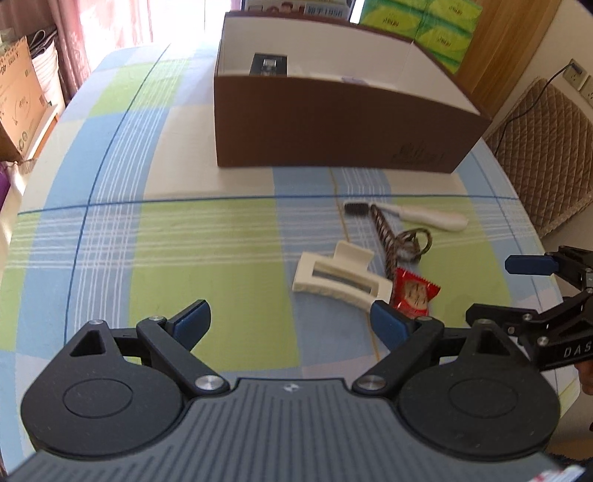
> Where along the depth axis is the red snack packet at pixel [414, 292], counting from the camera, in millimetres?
about 233 millimetres
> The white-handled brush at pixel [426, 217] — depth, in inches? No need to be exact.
about 12 inches
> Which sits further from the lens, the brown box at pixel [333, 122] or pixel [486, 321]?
the brown box at pixel [333, 122]
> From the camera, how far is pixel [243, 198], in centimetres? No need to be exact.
about 29 centimetres
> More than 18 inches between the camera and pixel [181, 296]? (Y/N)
N
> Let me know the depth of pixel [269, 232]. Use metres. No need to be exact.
about 0.27 metres
